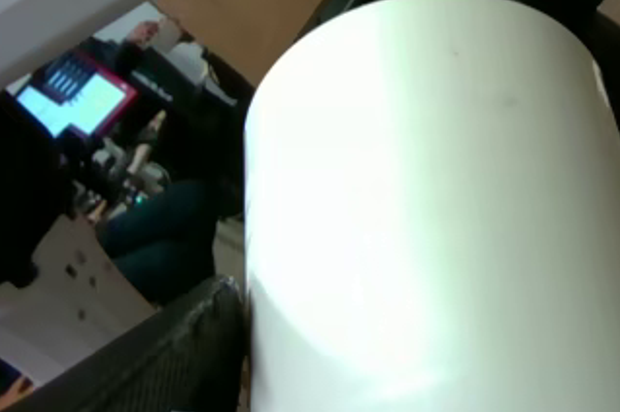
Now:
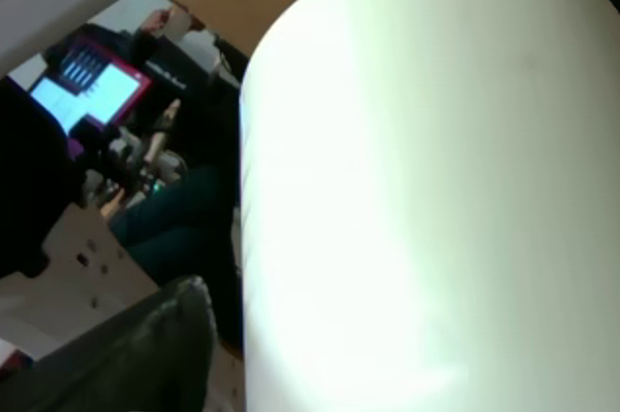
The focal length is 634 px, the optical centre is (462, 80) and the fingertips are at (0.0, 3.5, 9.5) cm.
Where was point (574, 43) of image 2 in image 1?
[543, 84]
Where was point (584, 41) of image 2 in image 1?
[557, 84]
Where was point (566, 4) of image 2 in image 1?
[542, 50]
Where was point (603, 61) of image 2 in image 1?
[574, 102]
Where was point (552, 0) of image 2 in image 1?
[530, 46]
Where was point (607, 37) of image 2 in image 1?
[579, 80]
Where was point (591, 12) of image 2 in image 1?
[565, 57]
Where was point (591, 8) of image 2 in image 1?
[565, 53]
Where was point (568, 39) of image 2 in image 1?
[538, 81]
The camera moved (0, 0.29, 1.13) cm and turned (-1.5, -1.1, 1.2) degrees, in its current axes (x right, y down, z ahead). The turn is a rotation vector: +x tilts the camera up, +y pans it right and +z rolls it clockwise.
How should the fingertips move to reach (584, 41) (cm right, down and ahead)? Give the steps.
Same point in image 1: (557, 84)
Lens distortion: small
With the camera's turn undone = (557, 84) rotated by (1.5, 1.1, -1.2) degrees = (569, 65)
Shift in y = 65 - 41 = 24 px
Pixels from centre = 65 - 80 = -15 px
Depth = (focal length * move down - pixels from centre * move ahead) / shift = (634 * 0.29 - (-15) * 1.13) / 24 = (183.86 - (-16.95)) / 24 = 200.81 / 24 = 8.4 cm
Right of the camera = (x - centre x) * depth / focal length = (584 - 462) * 8.4 / 634 = 1.6 cm
Down from the camera = (y - centre y) * depth / focal length = (41 - 80) * 8.4 / 634 = -0.5 cm
From the fingertips = (right, down, depth) - fingertips = (1.6, -0.5, 8.4) - (0.0, 3.5, 9.5) = (1.6, -4.0, -1.1) cm
Between the fingers? no
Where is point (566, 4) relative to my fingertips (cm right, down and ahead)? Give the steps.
Same point in image 1: (542, 50)
Lens distortion: small
With the camera's turn undone = (542, 50) rotated by (1.5, 1.1, -1.2) degrees = (554, 31)
Shift in y = 31 - 4 = 27 px
Pixels from centre = 31 - 80 = -49 px
Depth = (focal length * move down - pixels from centre * move ahead) / shift = (634 * 0.29 - (-49) * 1.13) / 27 = (183.86 - (-55.37)) / 27 = 239.23 / 27 = 8.9 cm
Right of the camera = (x - centre x) * depth / focal length = (566 - 462) * 8.9 / 634 = 1.5 cm
Down from the camera = (y - centre y) * depth / focal length = (4 - 80) * 8.9 / 634 = -1.1 cm
From the fingertips = (right, down, depth) - fingertips = (1.5, -1.1, 8.9) - (0.0, 3.5, 9.5) = (1.5, -4.6, -0.6) cm
Between the fingers? no
